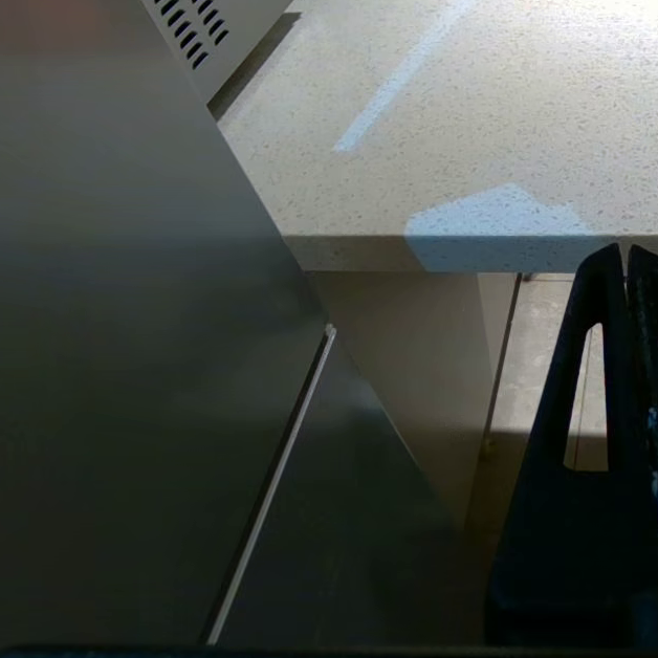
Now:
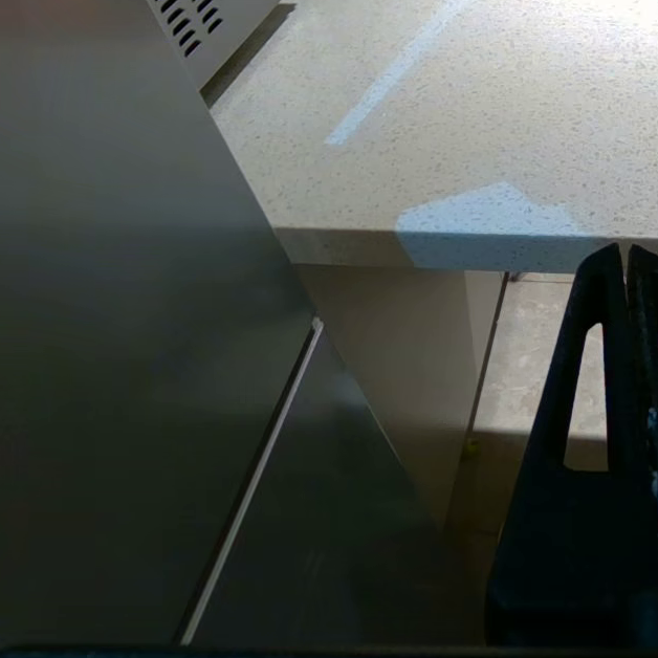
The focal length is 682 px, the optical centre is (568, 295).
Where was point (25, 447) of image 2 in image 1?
[45, 461]
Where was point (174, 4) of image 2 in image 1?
[180, 18]
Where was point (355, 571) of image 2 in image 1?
[376, 574]
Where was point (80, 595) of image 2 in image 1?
[103, 605]
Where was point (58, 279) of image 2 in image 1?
[71, 294]
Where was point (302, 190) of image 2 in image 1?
[311, 197]
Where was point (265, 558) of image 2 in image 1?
[285, 564]
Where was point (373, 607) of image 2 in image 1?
[394, 609]
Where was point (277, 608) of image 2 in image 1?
[298, 613]
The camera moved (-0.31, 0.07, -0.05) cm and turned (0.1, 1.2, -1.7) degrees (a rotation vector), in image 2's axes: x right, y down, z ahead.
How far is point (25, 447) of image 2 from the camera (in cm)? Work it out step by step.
Same point in image 1: (45, 461)
Lens distortion: too large to triangulate
Depth by eye ≈ 24.9 cm
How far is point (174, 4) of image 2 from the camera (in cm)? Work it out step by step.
Same point in image 1: (180, 18)
Lens distortion: too large to triangulate
Depth by eye ≈ 53.9 cm
